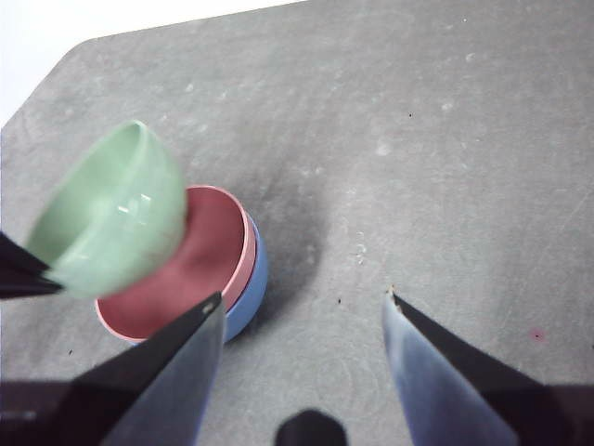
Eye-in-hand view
To drag the red bowl seen at (175, 275) toward the centre of the photo, which way should it be pulled, left or right?
right
Could the gripper sweep through the whole left half of the photo and hit the part of the green bowl seen at (107, 217)?
yes
Left or right: which direction should I push the red bowl seen at (175, 275) to widen its gap from the photo's centre line?
left
